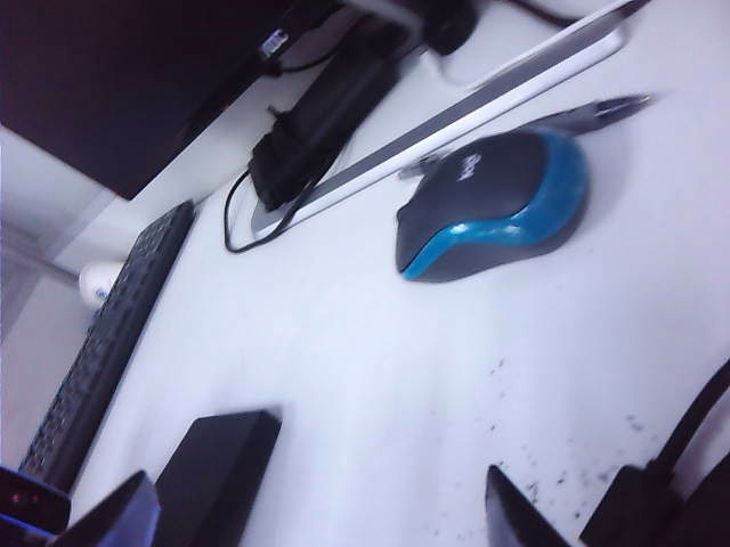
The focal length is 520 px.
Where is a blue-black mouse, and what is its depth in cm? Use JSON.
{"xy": [500, 202], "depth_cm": 19.6}
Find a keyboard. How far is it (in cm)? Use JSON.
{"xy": [62, 441], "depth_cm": 47.8}
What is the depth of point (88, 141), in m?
0.446
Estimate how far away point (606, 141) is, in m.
0.216
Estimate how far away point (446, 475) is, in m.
0.191
